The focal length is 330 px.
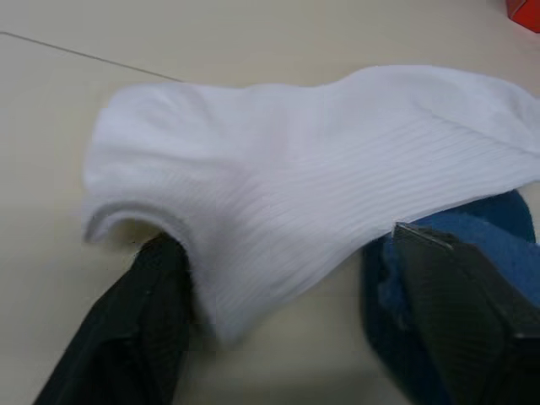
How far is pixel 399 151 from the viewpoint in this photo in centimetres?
12.0

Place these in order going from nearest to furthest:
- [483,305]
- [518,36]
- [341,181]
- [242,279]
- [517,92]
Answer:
1. [483,305]
2. [242,279]
3. [341,181]
4. [517,92]
5. [518,36]

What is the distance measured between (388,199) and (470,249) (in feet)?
0.12

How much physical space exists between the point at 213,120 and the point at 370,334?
86 millimetres

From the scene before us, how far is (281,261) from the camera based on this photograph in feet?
0.29

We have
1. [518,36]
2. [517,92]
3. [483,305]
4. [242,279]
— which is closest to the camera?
[483,305]

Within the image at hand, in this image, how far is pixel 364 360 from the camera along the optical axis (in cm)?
9.9

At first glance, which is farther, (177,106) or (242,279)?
(177,106)

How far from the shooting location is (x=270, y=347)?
88mm

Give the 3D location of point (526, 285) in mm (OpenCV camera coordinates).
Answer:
(82, 27, 105)

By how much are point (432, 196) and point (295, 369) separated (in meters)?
0.07

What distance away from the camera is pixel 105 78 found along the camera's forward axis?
0.13 metres

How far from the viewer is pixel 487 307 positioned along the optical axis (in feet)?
0.21

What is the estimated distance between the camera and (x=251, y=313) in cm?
8.5

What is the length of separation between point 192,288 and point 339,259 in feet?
0.14

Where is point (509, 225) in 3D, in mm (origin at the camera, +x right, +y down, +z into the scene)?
(89, 9, 121)

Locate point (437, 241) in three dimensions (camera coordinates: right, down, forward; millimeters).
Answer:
(40, 10, 79)

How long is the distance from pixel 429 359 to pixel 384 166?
0.06m

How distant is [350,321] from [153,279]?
63 mm

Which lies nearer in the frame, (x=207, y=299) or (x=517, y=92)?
(x=207, y=299)

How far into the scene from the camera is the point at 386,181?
111 mm

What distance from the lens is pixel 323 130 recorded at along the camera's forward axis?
12.2 centimetres

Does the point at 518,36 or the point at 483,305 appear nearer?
the point at 483,305
